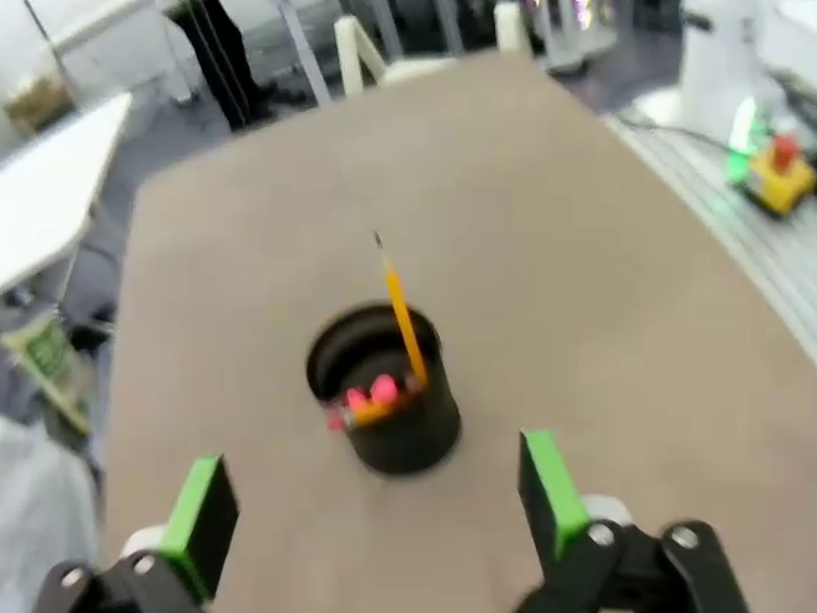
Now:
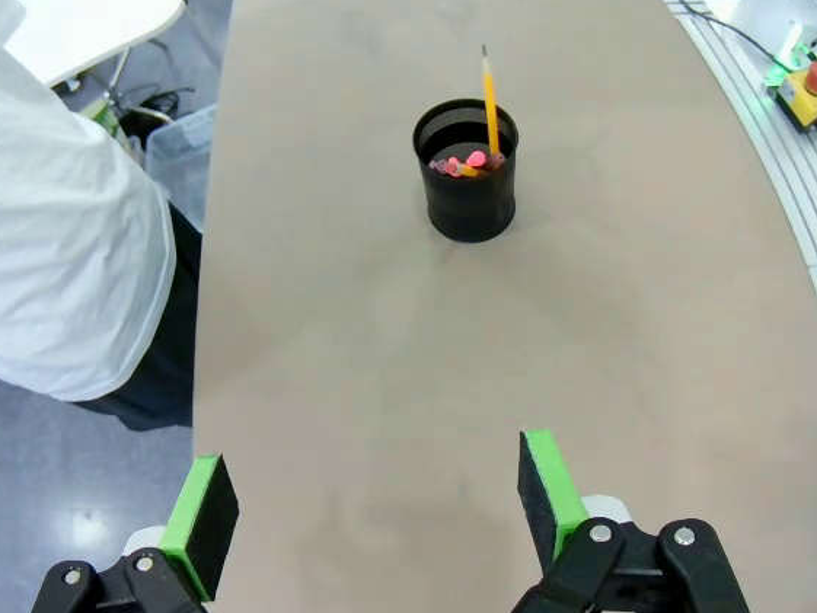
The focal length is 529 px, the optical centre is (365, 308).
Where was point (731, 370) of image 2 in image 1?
[774, 557]
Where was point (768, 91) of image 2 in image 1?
[733, 186]
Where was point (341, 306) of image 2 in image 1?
[262, 582]
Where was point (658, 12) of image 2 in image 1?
[597, 134]
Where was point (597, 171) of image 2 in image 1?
[560, 351]
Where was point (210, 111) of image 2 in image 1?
hidden
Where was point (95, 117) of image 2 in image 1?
[40, 334]
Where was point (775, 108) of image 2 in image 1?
[745, 203]
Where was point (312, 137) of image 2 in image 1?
[214, 367]
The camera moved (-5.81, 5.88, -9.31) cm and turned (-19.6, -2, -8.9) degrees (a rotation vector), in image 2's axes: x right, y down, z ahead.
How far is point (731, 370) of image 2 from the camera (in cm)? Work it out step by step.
Same point in image 1: (774, 557)
Lens distortion: too large to triangulate
Depth by eye ~ 37.0 cm
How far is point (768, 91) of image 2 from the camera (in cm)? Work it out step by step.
Same point in image 1: (733, 186)
Lens distortion: too large to triangulate
Depth by eye ~ 59.5 cm
